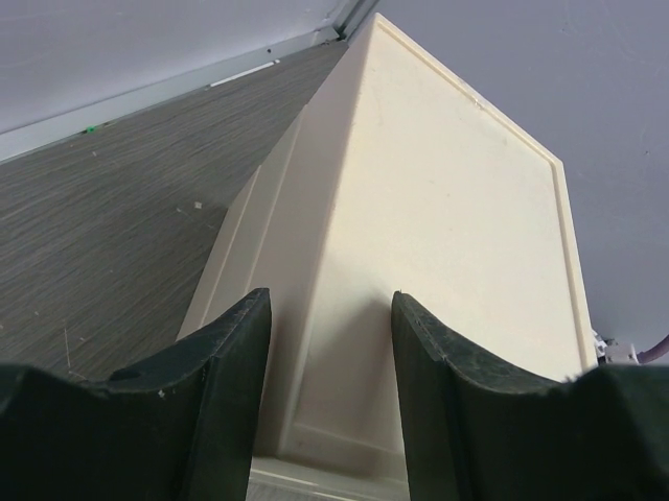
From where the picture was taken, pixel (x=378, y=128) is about 18.3cm away.
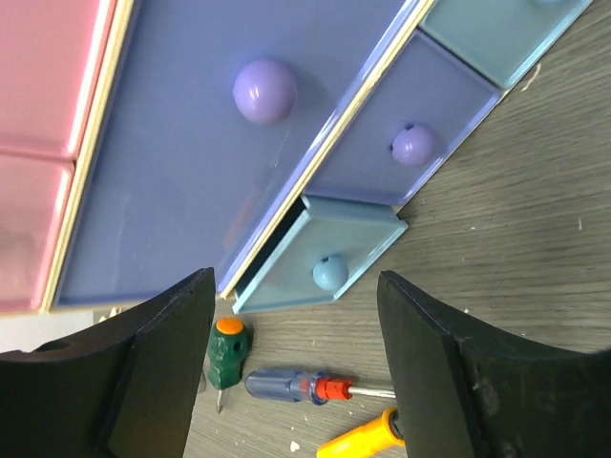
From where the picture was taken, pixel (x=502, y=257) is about 17.2cm away.
